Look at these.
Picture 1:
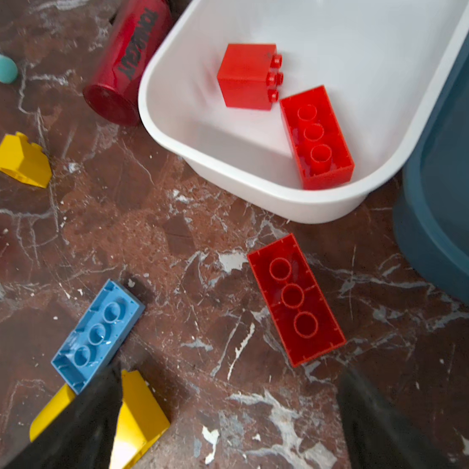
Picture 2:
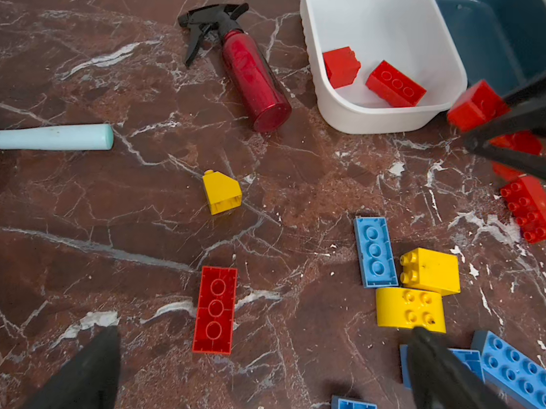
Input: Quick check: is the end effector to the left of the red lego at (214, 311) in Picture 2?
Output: No
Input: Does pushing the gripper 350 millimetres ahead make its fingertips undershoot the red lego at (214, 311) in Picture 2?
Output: No
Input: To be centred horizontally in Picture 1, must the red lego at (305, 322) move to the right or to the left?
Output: Left
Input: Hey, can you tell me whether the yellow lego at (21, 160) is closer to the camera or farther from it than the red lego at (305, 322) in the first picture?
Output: Farther
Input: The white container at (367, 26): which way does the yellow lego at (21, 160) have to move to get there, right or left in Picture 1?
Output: Right
